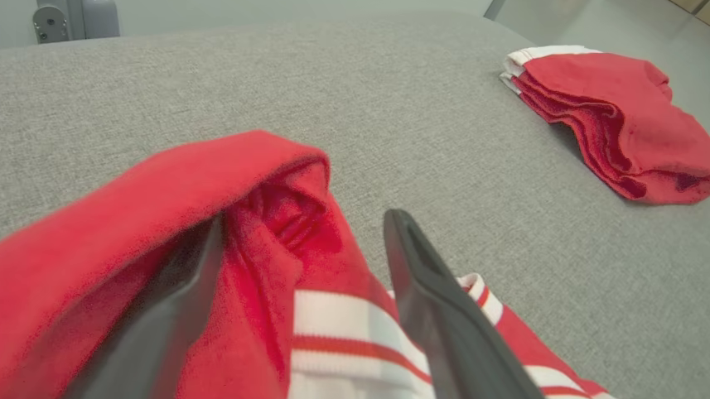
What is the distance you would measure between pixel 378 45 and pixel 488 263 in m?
0.210

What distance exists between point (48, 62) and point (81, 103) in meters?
0.049

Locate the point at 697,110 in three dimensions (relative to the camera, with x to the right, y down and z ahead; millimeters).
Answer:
(1504, -393, 1960)

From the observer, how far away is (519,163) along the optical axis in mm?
284

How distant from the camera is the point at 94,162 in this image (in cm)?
16.2

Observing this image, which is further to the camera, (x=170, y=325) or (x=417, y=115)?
(x=417, y=115)

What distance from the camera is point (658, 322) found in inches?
9.30

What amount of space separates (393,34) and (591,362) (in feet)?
0.954

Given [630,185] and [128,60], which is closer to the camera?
[128,60]

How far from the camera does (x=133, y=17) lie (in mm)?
520

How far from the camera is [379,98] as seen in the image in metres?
0.276

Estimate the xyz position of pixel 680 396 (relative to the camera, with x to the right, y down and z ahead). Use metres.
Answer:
(0.155, 0.095, 0.209)

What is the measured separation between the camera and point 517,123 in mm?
321

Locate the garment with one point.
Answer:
(12,304)

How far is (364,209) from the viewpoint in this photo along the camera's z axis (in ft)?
0.662

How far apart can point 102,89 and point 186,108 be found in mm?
46

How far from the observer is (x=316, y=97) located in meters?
0.253
